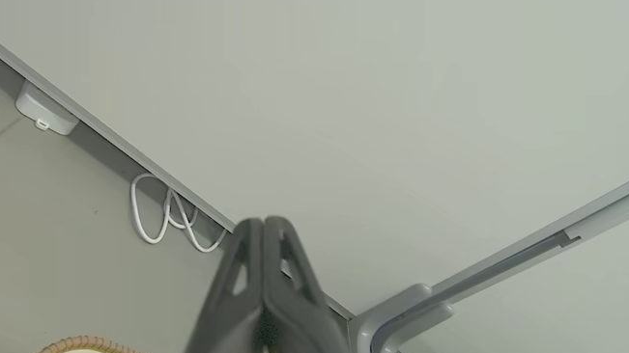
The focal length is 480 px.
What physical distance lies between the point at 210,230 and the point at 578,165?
63.3 cm

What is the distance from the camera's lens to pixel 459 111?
2.329ft

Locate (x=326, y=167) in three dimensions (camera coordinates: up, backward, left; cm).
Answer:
(1.4, -76.2, -1.8)

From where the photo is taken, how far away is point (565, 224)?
83.0cm

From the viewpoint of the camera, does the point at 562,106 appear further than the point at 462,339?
No

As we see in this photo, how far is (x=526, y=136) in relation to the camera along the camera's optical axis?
0.73 m

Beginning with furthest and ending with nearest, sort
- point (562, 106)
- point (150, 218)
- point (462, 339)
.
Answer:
point (462, 339) → point (150, 218) → point (562, 106)

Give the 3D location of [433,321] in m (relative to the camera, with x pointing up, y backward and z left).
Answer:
(-0.298, -0.968, -0.242)

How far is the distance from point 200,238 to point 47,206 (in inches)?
11.15

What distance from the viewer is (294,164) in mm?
760

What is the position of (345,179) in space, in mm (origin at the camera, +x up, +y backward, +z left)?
(-6, -778, -50)

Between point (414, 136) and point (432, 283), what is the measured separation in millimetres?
328

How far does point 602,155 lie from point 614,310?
0.37 meters

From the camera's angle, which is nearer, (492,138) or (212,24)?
(212,24)

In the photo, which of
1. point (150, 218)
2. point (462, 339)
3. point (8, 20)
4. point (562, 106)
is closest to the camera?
point (8, 20)

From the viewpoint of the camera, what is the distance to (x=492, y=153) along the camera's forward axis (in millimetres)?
752

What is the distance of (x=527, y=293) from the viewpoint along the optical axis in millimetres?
927

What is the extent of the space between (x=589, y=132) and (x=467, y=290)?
36.3 cm

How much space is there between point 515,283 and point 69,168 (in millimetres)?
821

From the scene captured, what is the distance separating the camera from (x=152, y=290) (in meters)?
0.70

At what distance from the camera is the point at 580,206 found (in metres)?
0.81

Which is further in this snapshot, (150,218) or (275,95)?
(150,218)

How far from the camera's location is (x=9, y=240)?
563mm
